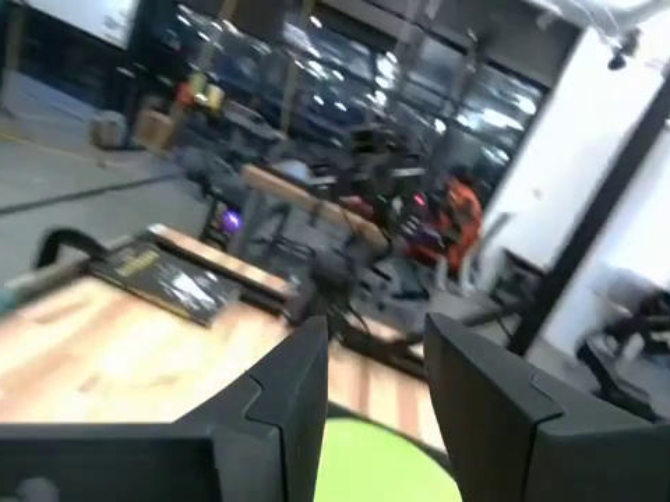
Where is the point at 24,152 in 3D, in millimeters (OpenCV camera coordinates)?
(-2276, -720, 3273)

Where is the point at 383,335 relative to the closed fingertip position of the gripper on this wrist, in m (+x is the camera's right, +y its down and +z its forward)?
(0.092, 0.158, 0.843)

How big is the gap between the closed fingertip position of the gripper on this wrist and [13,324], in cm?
59.0

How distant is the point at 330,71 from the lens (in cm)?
453.8

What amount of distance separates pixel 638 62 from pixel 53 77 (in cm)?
566.6

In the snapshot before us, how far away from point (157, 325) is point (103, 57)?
4.531 meters

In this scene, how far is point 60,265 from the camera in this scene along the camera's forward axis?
672mm

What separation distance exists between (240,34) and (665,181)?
4.177 meters

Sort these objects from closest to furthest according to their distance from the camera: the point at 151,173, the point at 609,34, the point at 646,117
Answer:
the point at 646,117
the point at 151,173
the point at 609,34

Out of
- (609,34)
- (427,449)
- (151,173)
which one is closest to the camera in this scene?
(427,449)

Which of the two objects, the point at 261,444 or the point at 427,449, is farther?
the point at 427,449

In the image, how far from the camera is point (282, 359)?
8.0 cm

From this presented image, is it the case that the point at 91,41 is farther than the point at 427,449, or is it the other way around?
the point at 91,41

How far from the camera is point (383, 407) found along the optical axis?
0.731 m

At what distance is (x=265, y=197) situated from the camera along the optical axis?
8.093 feet

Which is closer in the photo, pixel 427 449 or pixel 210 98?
pixel 427 449

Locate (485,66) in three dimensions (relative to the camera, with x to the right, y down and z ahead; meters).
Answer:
(1.525, -1.881, 4.608)

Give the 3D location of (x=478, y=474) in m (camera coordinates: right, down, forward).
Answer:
(0.024, 0.038, 0.075)

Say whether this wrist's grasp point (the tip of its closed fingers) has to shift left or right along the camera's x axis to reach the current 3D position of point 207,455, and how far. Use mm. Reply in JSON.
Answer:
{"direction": "left", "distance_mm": 19}

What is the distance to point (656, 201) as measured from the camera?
163.17 inches

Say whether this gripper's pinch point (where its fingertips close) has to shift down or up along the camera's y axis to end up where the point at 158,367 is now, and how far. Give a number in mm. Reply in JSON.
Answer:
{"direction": "down", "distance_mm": 131}

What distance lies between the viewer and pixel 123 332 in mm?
616

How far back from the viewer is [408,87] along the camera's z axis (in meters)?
4.712

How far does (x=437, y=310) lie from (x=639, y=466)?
12.167 ft

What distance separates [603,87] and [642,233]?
4.908 feet

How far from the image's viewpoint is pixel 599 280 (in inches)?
171.88

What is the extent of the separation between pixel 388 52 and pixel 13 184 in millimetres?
3479
